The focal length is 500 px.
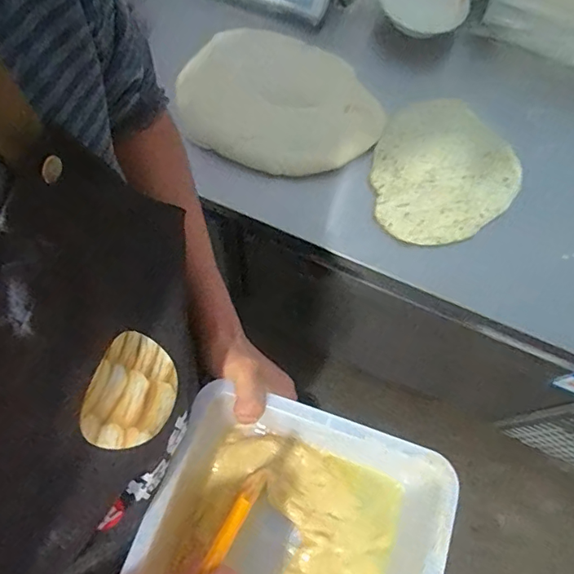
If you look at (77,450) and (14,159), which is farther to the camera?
(77,450)

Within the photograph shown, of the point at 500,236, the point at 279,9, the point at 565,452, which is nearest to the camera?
the point at 500,236

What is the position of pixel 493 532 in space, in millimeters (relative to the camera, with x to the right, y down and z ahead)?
(595, 708, 1432)

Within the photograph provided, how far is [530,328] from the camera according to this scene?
2.609ft

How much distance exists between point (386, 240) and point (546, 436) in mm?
763

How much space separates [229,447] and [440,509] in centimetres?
20.5

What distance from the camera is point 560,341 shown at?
2.570 ft

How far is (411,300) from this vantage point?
2.831ft

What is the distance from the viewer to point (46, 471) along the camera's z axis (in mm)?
293

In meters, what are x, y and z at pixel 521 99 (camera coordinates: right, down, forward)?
(0.476, -0.382, 1.010)

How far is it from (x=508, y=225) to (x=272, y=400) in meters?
0.637

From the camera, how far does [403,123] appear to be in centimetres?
90.9

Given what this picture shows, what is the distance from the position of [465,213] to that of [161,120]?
0.563 m

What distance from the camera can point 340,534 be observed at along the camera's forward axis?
0.470 m

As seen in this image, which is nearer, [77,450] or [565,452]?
[77,450]

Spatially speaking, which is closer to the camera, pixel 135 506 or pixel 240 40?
pixel 135 506

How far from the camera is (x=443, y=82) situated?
103.0 cm

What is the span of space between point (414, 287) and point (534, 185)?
0.381 meters

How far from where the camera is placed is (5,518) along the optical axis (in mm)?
267

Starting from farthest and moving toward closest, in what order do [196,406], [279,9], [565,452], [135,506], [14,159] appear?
[565,452]
[279,9]
[196,406]
[135,506]
[14,159]

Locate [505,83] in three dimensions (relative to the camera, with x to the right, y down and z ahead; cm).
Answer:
(44.7, -41.5, 101.5)

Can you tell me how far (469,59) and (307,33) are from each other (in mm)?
338

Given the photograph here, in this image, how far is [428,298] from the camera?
82.9 cm
